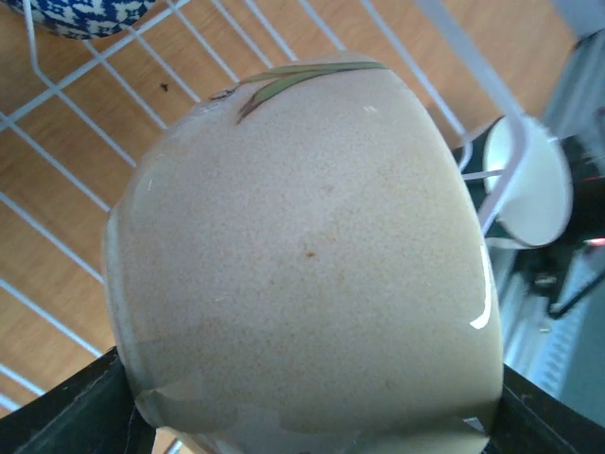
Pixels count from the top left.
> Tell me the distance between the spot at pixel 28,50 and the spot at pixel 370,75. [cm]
The vector from the spot at pixel 28,50 to the spot at pixel 370,75 has a length of 23.5 cm.
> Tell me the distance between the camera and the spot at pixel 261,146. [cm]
As far as I can tell, the spot at pixel 261,146 is 6.5 cm from the camera.
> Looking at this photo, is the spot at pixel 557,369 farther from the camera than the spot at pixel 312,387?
Yes
